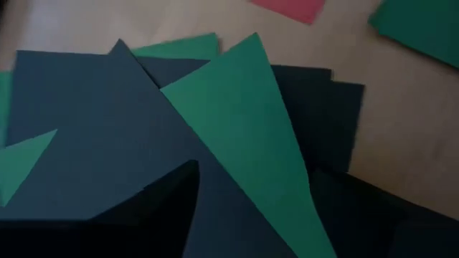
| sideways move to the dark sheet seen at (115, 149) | 9.5 cm to the left |
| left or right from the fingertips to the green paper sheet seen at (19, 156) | left |
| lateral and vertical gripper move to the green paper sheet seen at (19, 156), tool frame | 21.2 cm to the left; 4.2 cm down |
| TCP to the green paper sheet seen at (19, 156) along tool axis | 10.0 cm |
